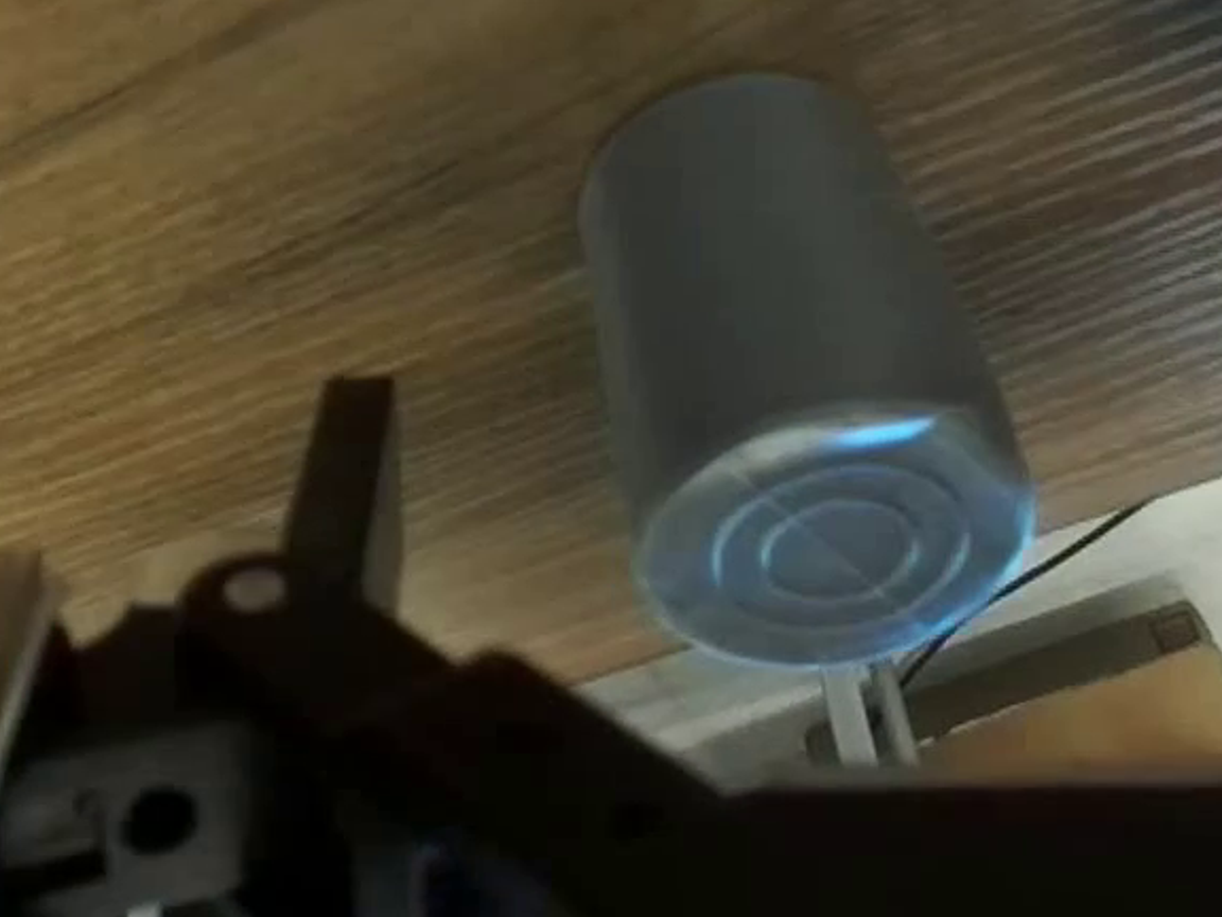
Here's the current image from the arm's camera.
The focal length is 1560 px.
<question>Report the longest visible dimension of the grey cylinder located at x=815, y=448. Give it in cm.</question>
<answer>7.1 centimeters.</answer>
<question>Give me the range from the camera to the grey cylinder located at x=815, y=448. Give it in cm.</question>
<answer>15.0 centimeters.</answer>
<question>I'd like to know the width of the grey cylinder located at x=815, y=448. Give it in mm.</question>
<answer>40 millimeters.</answer>
